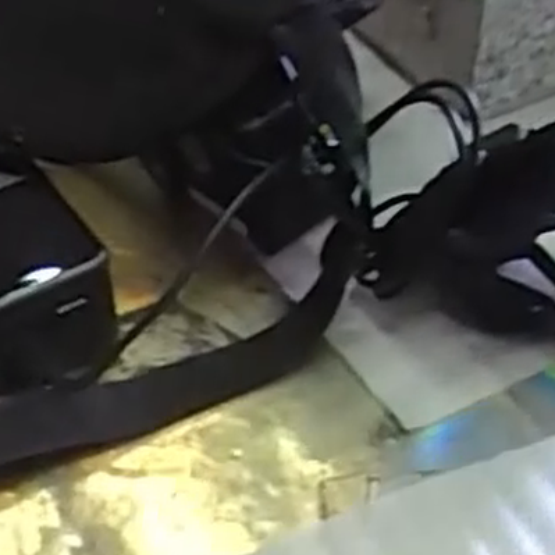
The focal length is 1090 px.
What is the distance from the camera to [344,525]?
0.372 metres

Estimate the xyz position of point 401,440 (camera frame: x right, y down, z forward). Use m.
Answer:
(0.045, 0.059, 0.395)

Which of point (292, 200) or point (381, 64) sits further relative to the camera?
point (381, 64)

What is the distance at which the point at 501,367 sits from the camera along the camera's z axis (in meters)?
0.419

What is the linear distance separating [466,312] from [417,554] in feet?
0.356

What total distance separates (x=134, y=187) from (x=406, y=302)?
0.137m

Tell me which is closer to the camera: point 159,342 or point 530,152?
point 530,152

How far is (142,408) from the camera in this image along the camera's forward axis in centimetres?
40.9

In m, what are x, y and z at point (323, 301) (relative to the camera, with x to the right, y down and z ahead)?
(0.018, 0.009, 0.426)

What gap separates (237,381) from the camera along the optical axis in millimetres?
423

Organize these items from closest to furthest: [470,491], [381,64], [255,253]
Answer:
[470,491]
[255,253]
[381,64]

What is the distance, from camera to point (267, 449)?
0.396 meters

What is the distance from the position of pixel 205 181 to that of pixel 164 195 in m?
0.028

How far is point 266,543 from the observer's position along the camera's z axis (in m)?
0.373

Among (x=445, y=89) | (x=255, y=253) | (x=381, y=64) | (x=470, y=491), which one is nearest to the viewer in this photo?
(x=470, y=491)

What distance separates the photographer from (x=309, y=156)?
0.405 meters

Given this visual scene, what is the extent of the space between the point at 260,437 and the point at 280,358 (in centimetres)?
3.7

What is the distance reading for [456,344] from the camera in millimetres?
425

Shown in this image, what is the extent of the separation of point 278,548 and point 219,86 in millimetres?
175

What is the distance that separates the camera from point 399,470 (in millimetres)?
387

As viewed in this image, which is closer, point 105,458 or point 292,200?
point 105,458

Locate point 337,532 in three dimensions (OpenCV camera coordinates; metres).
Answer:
(0.020, 0.086, 0.370)

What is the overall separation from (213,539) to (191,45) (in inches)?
7.50
